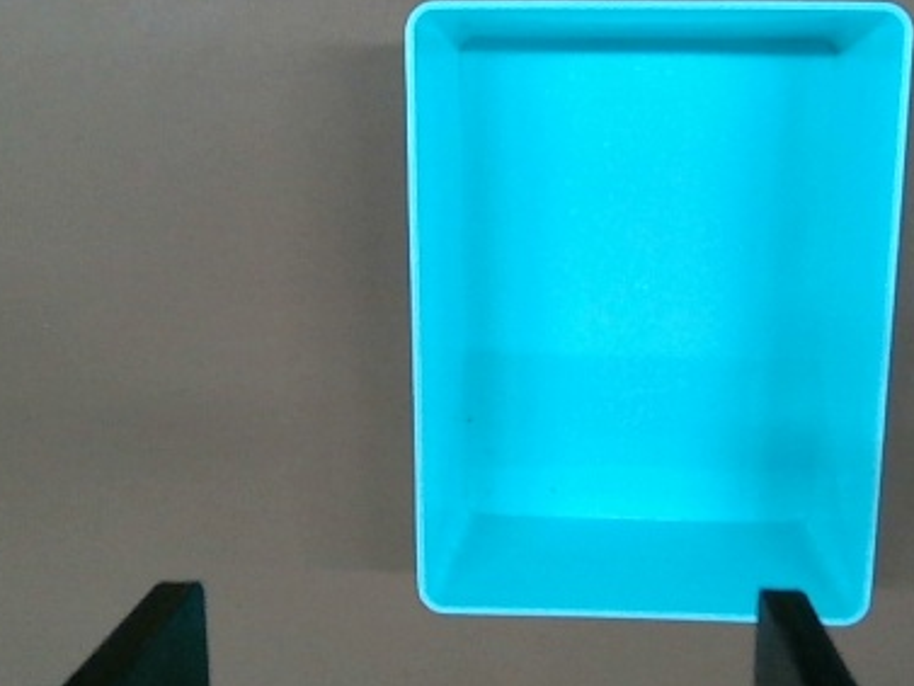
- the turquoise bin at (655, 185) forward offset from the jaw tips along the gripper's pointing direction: 401 mm
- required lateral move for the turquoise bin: Right
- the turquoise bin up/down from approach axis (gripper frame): 63 mm up
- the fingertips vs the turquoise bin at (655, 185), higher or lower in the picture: Lower
